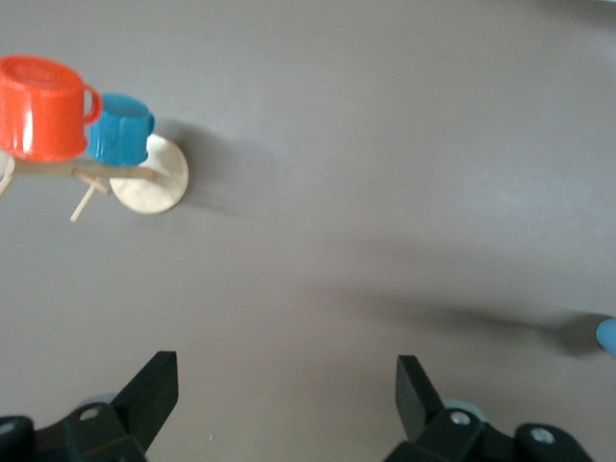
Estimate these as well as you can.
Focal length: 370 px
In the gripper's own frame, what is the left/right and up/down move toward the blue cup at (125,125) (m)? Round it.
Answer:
Left 0.22 m, up 0.17 m
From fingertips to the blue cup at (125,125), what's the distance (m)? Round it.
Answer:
0.42 m
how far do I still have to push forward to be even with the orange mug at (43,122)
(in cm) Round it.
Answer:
18 cm
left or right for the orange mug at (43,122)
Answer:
Left
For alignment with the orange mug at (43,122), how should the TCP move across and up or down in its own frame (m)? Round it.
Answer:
Left 0.23 m, up 0.15 m
